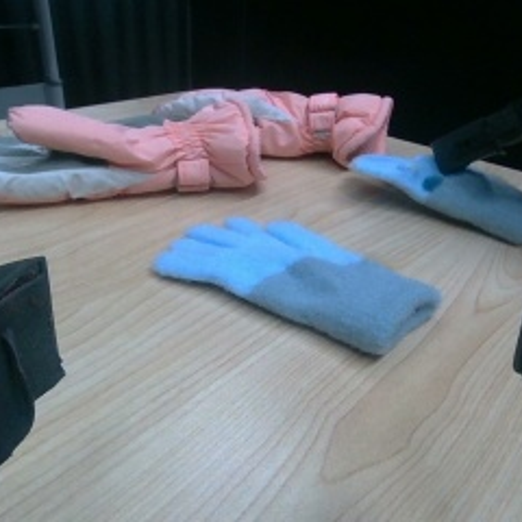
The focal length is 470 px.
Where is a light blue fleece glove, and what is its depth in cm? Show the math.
Pixel: (270, 264)
Edge pixels: (185, 233), (423, 322)
Size in pixels = √((423 − 185)² + (322 − 233)²) = 254 px
Actual size ≈ 13.2 cm
Depth = focal length × actual size ÷ size in pixels = 470 × 13.2 ÷ 254 = 24.4 cm
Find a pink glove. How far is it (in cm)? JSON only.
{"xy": [199, 155], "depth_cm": 31.8}
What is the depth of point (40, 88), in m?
1.545
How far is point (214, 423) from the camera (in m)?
0.165
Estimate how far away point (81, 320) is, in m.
0.210
